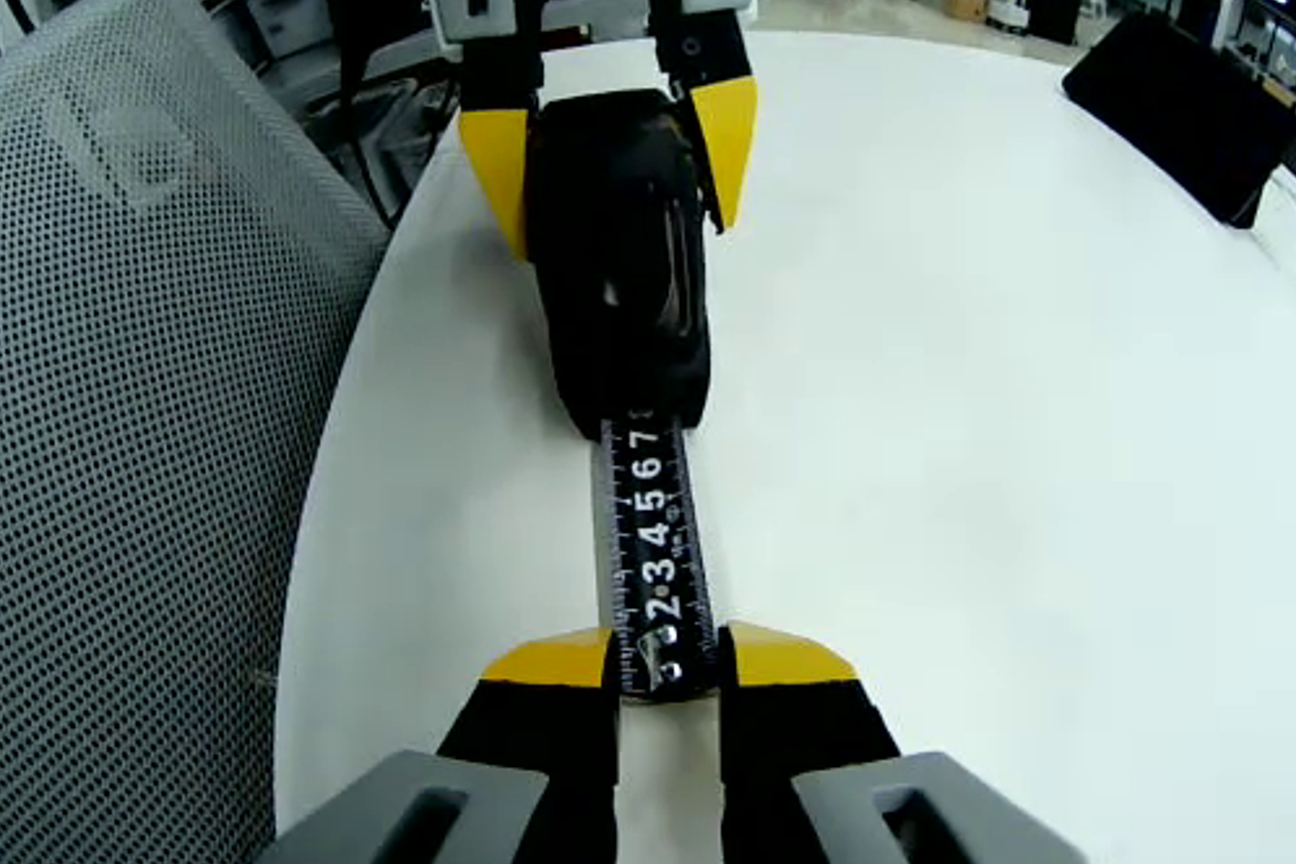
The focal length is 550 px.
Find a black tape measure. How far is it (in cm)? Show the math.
Location: (659, 584)
Opposite edges: (609, 562), (699, 552)
Size in the image = √((699 - 609)² + (562 - 552)²) = 91 px
Physical size ≈ 2.3 cm
Distance = focal length × physical size / size in the image = 550 × 2.3 / 91 = 13.9 cm
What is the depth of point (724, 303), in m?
0.205
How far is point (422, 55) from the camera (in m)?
0.801
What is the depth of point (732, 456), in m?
0.162
